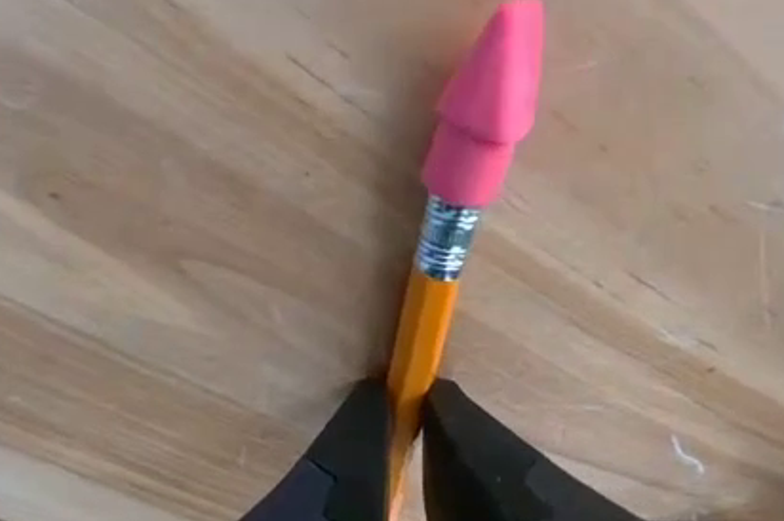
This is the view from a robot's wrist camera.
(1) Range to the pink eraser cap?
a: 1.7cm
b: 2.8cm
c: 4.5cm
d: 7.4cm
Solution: d
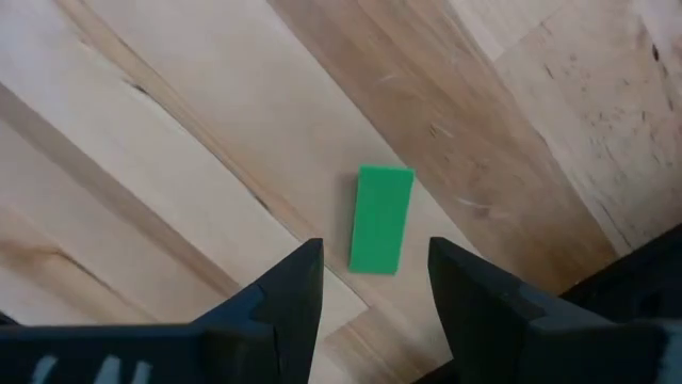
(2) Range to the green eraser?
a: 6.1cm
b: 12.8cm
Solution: b
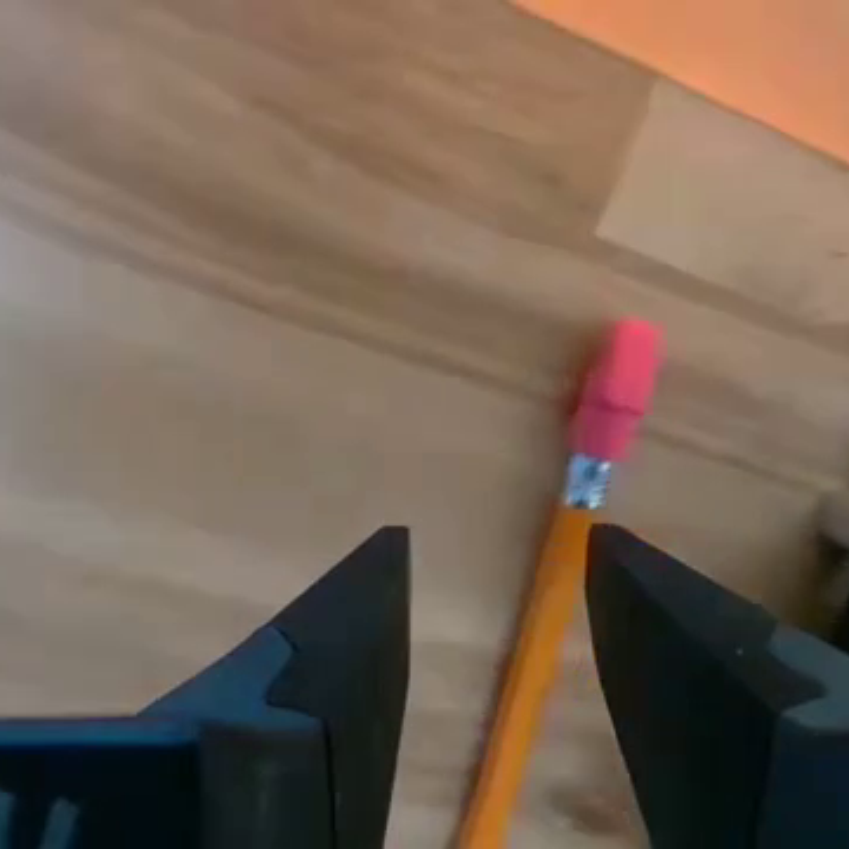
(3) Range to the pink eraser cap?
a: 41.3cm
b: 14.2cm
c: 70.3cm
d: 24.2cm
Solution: b
